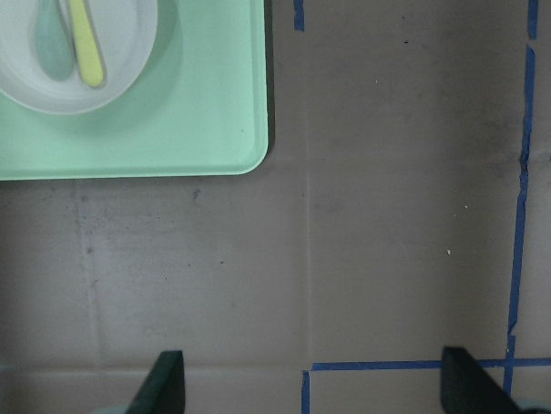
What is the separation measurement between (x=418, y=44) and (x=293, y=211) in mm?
213

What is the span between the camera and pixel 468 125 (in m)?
0.439

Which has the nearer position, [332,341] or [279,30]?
[279,30]

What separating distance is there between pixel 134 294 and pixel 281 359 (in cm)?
18.4

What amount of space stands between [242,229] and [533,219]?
0.315 m

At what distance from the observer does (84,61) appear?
16.89 inches

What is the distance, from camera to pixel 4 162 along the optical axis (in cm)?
45.3

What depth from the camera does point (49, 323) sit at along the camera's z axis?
48.4cm

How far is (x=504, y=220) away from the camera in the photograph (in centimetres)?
45.6

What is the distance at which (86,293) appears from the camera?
1.566 ft

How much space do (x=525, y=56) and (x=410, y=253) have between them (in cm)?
23.3

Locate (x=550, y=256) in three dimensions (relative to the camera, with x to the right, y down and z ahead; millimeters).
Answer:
(302, 55, 461)

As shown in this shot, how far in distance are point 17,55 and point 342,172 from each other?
0.356 m

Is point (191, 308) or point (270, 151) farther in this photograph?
point (191, 308)

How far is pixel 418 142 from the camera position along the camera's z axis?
0.444 m

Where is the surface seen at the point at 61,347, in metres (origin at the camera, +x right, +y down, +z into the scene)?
(-0.248, 0.163, 0.489)

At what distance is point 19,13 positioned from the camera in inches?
16.76

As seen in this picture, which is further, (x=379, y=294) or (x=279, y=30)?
(x=379, y=294)

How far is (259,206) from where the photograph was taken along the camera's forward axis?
0.458 m

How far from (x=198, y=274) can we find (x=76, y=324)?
15.4cm

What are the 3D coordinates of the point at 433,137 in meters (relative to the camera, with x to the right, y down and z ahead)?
(0.165, -0.073, 0.442)
